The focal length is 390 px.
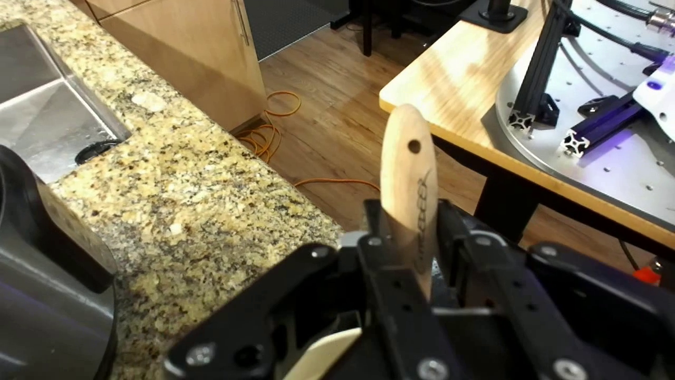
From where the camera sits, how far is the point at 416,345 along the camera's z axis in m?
0.07

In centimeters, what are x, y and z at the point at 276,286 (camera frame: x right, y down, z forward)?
(-1.7, 2.6, 10.3)

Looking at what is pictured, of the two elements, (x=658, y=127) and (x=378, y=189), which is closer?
(x=658, y=127)

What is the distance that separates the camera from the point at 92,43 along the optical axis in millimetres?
693

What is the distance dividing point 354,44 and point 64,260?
2.13 m

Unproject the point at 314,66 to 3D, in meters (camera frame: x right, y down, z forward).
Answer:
(-0.137, -0.667, 2.081)

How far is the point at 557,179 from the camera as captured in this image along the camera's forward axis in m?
0.41

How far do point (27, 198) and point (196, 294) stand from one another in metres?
0.17

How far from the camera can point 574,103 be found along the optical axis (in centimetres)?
46.3

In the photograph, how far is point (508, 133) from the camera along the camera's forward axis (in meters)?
0.44

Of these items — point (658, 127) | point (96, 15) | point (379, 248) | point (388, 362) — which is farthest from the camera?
point (96, 15)

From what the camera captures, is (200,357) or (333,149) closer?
(200,357)

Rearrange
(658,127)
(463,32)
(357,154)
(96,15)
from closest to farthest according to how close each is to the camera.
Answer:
(658,127) → (463,32) → (96,15) → (357,154)

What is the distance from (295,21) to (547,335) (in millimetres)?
2485

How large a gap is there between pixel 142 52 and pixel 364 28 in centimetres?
124.8

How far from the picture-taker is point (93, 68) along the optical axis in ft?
2.10

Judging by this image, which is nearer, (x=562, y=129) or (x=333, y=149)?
(x=562, y=129)

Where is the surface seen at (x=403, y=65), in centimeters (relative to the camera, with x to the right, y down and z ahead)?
(33.4, -66.1, 204.6)

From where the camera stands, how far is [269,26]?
2.28m

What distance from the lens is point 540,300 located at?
0.300 feet

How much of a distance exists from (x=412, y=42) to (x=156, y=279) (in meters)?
2.09

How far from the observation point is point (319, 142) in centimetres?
171.7

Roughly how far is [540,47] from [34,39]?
95.9 cm
